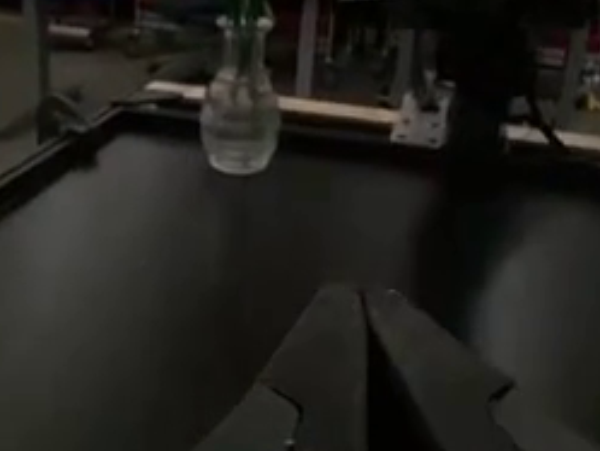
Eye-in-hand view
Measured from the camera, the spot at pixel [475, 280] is 55.8 centimeters away.
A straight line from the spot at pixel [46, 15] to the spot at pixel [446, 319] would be 320.9 centimeters long.
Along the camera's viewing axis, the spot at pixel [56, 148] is 70.5 centimeters out.
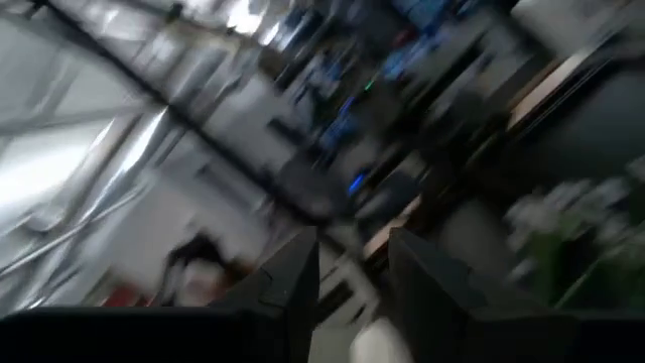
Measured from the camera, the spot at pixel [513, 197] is 65.1 centimeters away.
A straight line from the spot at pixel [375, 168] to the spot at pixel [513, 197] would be 66.4 centimeters long.
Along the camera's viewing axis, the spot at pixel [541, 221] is 51.6 centimeters out.
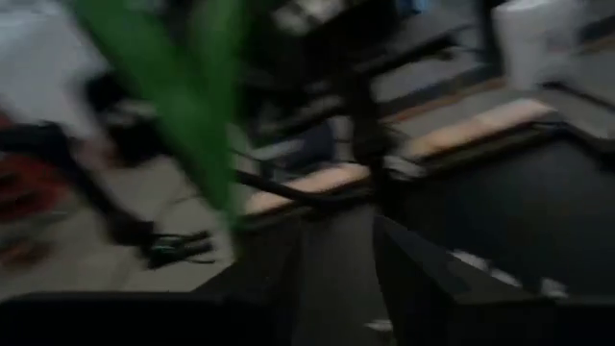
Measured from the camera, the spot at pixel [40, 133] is 57.6 centimeters away.
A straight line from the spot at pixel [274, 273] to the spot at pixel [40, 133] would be 71.9 centimeters long.
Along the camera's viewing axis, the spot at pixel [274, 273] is 6.5 centimeters out.
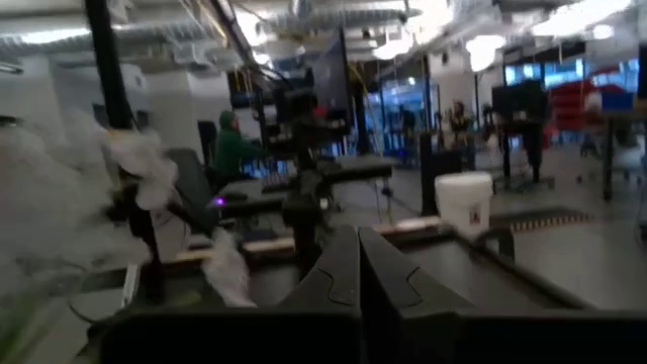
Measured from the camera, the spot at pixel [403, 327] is 6.0 centimeters away.
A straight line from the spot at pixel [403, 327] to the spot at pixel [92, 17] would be 84.1 centimeters long.
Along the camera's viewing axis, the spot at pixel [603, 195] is 369.2 centimeters out.
